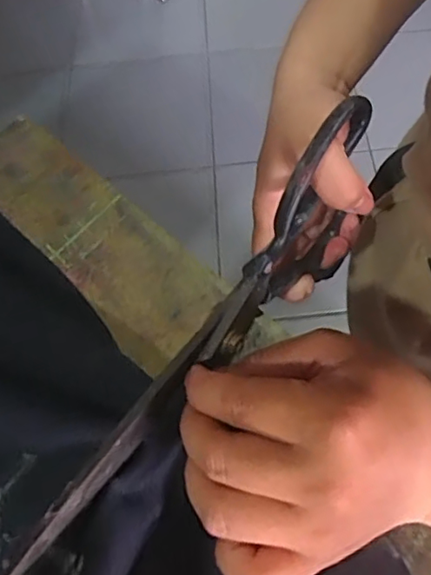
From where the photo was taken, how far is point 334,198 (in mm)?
261

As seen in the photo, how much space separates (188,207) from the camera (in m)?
1.27

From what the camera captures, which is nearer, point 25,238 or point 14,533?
point 14,533

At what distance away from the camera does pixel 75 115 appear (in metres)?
1.48

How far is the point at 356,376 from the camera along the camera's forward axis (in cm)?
21.7

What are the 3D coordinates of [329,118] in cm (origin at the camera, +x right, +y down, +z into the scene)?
(5.5, -8.2, 25.0)

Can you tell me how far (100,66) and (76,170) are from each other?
4.427 feet

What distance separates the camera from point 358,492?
0.21 metres

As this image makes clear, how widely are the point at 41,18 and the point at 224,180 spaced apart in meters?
0.82

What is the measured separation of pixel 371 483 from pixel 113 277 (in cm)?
16.4

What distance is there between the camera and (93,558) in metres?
0.26

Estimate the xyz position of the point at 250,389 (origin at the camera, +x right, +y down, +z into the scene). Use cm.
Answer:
(1.4, 3.3, 21.6)

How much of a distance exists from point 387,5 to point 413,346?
19.9cm

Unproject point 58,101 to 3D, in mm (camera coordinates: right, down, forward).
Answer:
(-439, -528, 1492)

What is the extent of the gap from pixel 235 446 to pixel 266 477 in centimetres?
1.5

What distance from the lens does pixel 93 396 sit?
0.28m

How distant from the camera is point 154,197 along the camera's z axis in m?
1.27

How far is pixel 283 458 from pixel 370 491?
0.03 metres

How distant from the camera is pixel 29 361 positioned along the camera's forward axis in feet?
0.96
